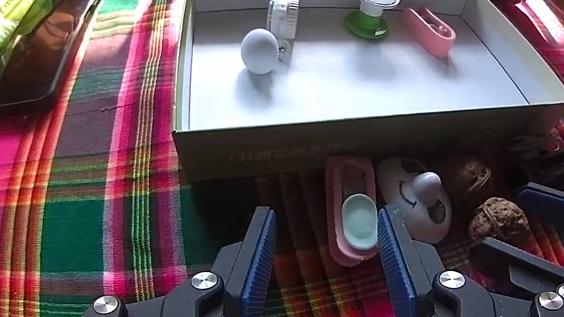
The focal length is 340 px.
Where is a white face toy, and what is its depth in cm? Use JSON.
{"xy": [414, 199], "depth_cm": 13.6}
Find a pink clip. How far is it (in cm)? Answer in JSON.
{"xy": [335, 214], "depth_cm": 13.2}
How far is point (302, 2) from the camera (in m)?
0.243
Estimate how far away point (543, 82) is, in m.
0.210
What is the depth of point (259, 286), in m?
0.085
